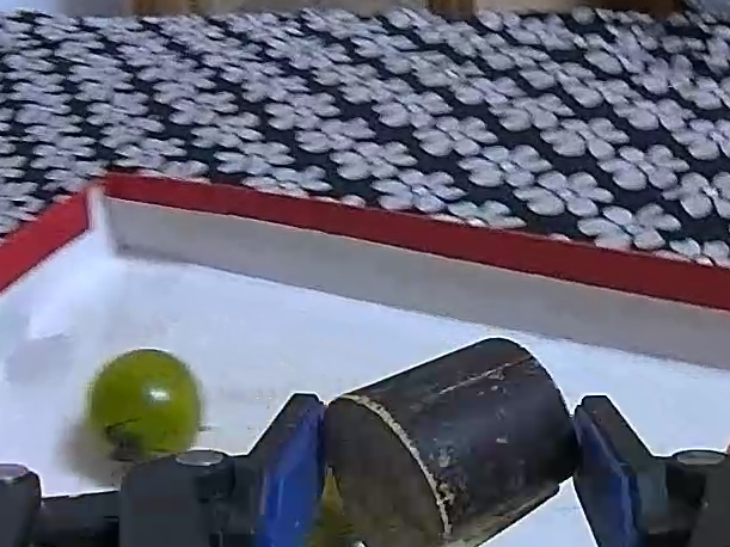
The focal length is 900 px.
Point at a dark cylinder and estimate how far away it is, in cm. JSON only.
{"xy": [447, 449], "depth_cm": 12.2}
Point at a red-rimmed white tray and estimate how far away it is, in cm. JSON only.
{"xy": [275, 293], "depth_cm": 31.0}
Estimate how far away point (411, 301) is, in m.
0.294
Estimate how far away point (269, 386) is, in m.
0.271
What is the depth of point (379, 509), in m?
0.127
